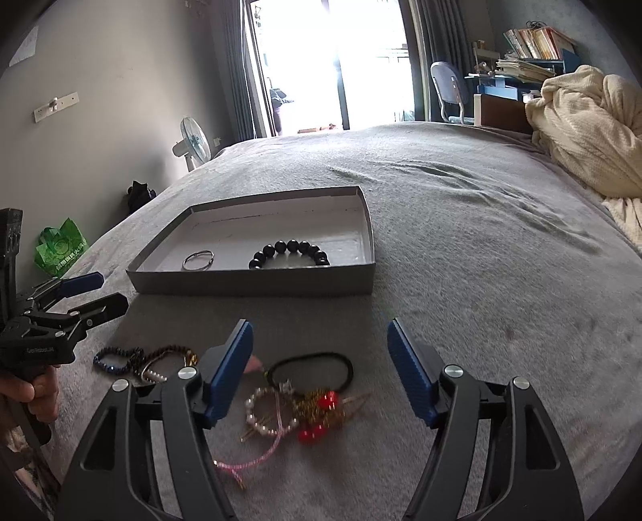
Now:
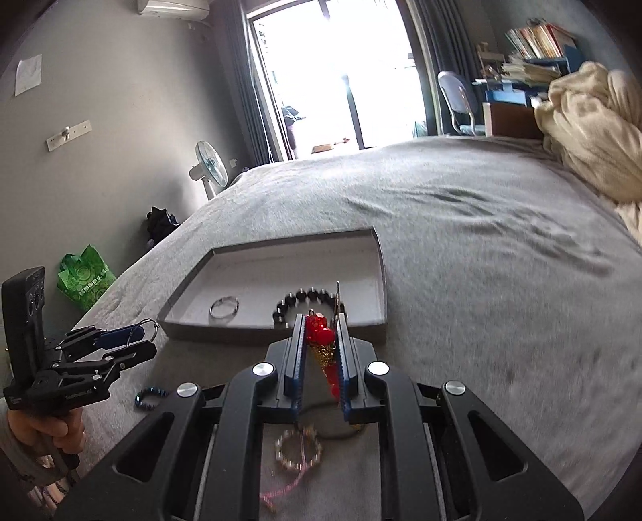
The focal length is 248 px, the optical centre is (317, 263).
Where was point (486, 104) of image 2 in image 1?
[477, 96]
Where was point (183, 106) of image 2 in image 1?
[171, 82]
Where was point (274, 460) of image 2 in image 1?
[243, 423]
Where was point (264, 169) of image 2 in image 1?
[248, 144]
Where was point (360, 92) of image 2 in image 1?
[351, 79]
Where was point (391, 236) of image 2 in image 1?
[376, 199]
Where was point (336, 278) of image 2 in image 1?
[318, 233]
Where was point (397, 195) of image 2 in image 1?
[382, 166]
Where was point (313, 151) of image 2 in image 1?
[299, 132]
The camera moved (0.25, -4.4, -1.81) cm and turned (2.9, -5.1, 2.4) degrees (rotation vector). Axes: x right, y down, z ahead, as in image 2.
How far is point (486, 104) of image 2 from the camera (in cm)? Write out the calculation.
In image 1: (477, 96)
Lens distortion: too large to triangulate
Depth ≈ 74.1 cm
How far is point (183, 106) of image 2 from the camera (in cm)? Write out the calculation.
In image 1: (171, 82)
Lens distortion: too large to triangulate
Depth ≈ 158.4 cm
